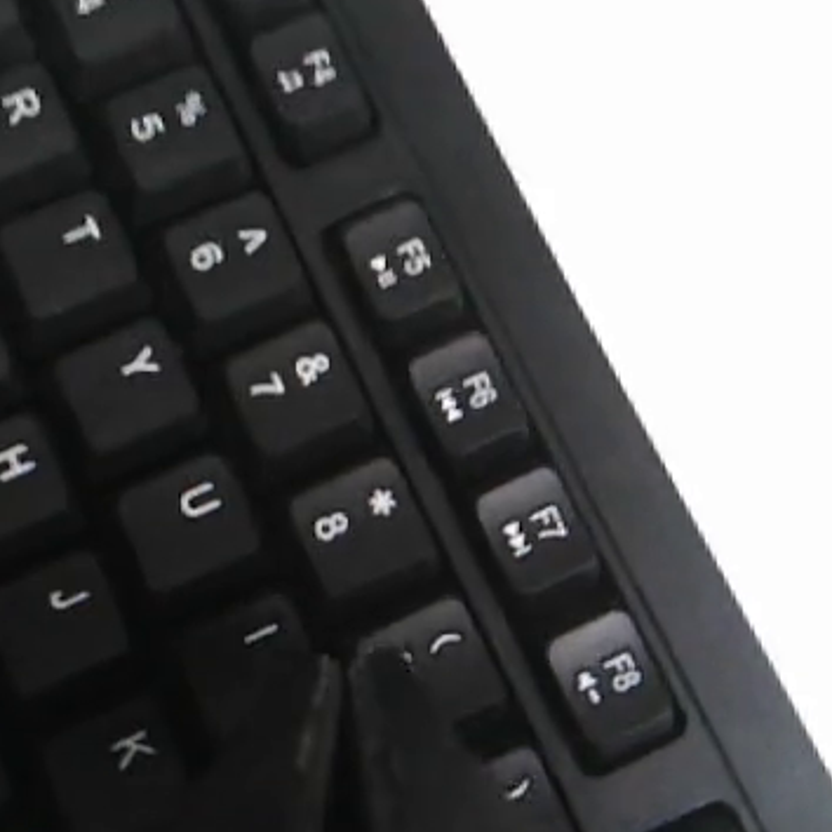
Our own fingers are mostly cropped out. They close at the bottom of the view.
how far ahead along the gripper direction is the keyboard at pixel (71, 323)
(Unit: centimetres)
4.3
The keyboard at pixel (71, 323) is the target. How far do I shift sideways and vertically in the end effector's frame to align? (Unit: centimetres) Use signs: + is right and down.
[-3.3, -4.1]
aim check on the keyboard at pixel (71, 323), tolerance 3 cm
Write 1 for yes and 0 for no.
0
